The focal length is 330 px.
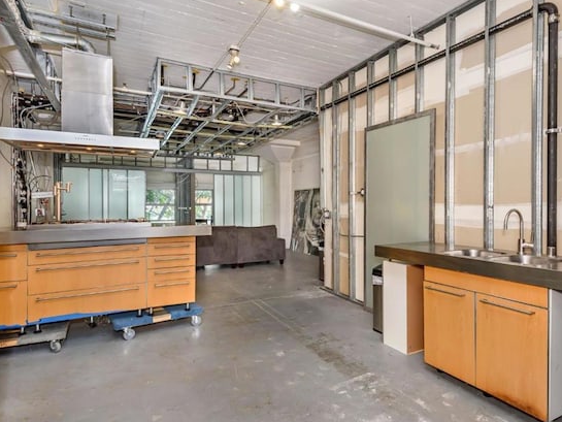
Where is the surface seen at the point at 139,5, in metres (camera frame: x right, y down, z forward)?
(-1.26, -1.84, 3.06)

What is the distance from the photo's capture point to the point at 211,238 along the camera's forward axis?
683cm

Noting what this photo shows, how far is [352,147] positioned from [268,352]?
2810mm

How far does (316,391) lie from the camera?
7.56 feet

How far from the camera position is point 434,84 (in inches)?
128

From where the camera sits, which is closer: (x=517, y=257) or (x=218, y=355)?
(x=517, y=257)

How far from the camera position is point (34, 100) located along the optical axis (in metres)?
5.41

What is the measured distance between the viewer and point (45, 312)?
3130 mm

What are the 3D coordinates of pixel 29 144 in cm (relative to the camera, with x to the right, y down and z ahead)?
(-254, -67, 350)

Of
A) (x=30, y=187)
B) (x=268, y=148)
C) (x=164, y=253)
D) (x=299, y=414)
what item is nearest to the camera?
(x=299, y=414)

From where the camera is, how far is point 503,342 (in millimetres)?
1973

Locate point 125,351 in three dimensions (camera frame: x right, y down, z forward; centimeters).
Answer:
(-140, 127, 306)

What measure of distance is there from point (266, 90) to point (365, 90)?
1896mm

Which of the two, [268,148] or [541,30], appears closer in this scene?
[541,30]

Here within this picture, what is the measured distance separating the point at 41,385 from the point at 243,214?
29.6 ft

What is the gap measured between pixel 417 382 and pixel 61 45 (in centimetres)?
453

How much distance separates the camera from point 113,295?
132 inches

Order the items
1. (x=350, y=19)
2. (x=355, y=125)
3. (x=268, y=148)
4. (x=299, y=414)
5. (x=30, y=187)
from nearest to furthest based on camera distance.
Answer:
(x=299, y=414) → (x=350, y=19) → (x=355, y=125) → (x=30, y=187) → (x=268, y=148)

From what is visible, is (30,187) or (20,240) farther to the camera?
(30,187)

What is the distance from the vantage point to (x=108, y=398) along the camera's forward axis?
230cm

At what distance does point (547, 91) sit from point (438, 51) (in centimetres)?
117

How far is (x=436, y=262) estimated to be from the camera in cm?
237

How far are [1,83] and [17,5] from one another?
2.19 m
